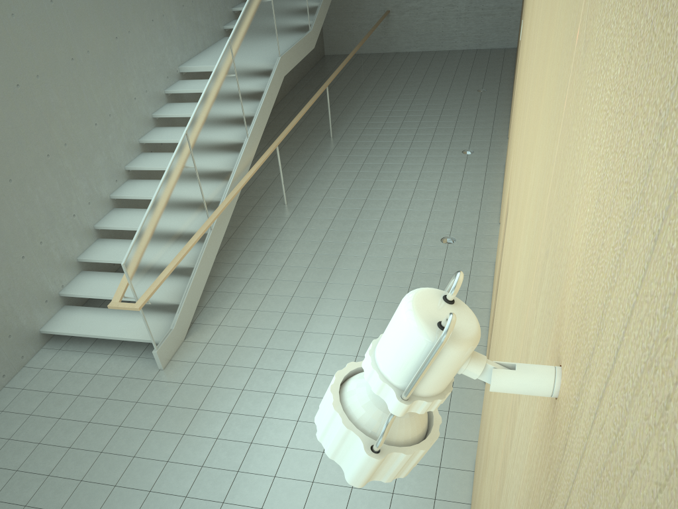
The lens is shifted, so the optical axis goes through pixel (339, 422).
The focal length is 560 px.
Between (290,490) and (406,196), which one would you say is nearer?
(290,490)

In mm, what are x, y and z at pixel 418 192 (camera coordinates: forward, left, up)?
(8109, -1141, 3320)

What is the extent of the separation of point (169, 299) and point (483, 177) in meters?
5.20

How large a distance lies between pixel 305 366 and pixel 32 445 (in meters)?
2.59

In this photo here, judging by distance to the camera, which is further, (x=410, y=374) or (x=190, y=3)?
(x=190, y=3)

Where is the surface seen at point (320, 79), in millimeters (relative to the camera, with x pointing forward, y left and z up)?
(12750, 413, 7786)

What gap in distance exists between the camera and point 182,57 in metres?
8.15

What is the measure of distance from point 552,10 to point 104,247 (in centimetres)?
648

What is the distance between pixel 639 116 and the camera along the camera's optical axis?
29 centimetres

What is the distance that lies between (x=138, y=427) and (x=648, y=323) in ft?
17.3

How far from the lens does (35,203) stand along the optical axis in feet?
19.2

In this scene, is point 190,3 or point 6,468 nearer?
point 6,468

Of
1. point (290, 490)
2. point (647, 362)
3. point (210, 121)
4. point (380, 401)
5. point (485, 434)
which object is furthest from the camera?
point (210, 121)

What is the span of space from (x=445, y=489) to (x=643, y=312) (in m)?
4.18

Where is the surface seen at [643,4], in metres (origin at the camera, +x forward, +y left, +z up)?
(0.31, -0.17, 0.23)

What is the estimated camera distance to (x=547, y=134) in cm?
91

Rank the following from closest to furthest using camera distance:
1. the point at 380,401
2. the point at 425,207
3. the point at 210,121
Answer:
the point at 380,401 → the point at 210,121 → the point at 425,207

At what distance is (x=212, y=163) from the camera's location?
20.4ft

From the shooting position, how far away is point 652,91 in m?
0.27

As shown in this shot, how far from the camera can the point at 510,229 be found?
2240mm

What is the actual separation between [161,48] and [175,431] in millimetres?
5858

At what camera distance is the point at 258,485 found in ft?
14.8

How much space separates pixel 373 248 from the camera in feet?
23.2
